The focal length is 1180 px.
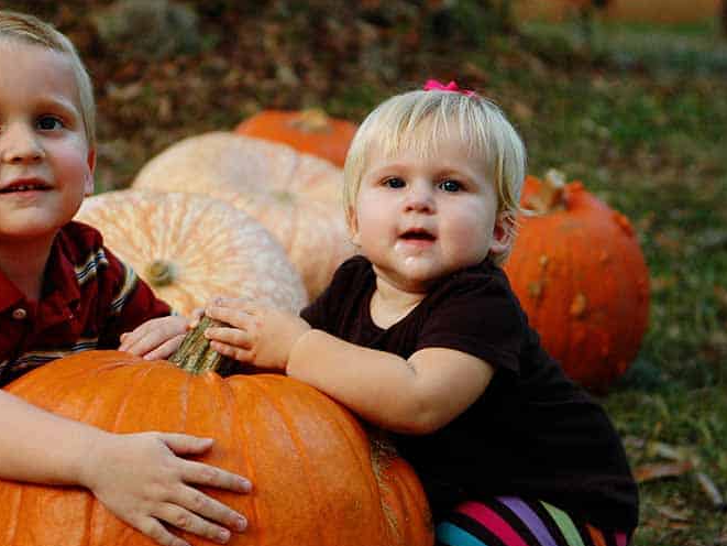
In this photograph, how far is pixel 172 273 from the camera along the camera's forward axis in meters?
3.50

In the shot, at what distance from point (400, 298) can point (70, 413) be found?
0.76 m

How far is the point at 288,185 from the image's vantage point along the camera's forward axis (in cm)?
460

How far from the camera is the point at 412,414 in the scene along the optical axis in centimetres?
223

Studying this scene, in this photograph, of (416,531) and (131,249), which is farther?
(131,249)

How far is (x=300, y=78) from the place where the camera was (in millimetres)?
7176

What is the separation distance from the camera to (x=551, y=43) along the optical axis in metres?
9.32

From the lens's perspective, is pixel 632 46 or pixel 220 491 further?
pixel 632 46

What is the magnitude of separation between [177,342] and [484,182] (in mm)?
721

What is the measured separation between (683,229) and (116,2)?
11.8 feet

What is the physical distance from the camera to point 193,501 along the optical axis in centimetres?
197

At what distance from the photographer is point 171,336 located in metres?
2.52

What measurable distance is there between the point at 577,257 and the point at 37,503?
2550mm

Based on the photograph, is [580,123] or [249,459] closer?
[249,459]

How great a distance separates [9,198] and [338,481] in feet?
2.90

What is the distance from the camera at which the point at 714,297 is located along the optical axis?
212 inches

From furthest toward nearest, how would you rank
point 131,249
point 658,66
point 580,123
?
point 658,66 > point 580,123 > point 131,249

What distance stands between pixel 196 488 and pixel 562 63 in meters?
7.45

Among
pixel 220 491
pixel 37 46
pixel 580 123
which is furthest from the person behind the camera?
pixel 580 123

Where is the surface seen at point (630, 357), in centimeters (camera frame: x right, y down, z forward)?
(96, 30, 431)

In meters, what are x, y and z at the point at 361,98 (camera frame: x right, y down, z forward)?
(-0.01, -1.05, 7.10)

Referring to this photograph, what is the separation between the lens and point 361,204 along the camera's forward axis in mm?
2495

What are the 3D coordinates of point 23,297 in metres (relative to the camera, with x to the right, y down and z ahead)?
(-0.72, 0.05, 2.47)
